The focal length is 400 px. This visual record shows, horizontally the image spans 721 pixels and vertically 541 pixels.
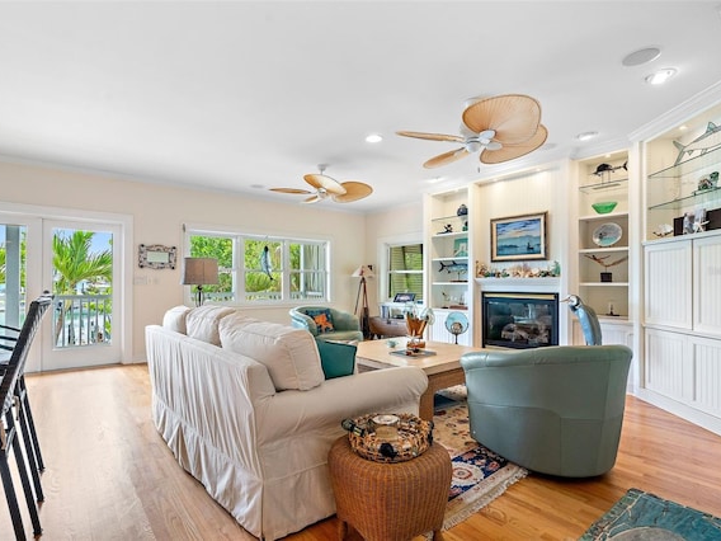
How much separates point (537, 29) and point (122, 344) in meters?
5.66

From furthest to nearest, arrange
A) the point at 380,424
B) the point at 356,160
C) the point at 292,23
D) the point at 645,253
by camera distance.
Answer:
the point at 356,160 > the point at 645,253 > the point at 292,23 > the point at 380,424

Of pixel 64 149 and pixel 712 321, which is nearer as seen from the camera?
pixel 712 321

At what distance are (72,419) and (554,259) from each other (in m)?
5.15

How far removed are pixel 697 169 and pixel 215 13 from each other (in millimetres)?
4092

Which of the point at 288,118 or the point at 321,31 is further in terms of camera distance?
the point at 288,118

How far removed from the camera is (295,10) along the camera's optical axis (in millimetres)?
2104

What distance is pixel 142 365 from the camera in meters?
5.18

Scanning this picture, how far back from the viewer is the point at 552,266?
16.0 ft

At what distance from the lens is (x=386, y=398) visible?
81.9 inches

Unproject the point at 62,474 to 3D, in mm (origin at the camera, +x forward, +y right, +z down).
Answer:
(2258, -1749, 1196)

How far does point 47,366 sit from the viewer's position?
476 cm

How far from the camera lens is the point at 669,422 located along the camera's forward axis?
3.30m

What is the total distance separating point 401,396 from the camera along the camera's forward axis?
2162 millimetres

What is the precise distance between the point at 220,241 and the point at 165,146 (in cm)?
232

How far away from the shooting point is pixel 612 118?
145 inches

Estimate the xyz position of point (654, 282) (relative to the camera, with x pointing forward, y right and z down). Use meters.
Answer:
(3.81, 2.75, 0.11)

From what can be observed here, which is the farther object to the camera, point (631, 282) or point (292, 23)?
point (631, 282)

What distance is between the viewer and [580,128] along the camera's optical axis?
12.9 ft

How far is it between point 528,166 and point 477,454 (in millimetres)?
3647

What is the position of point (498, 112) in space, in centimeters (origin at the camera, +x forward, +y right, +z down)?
(258, 88, -102)

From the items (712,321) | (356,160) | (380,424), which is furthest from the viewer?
(356,160)

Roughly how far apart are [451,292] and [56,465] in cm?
528
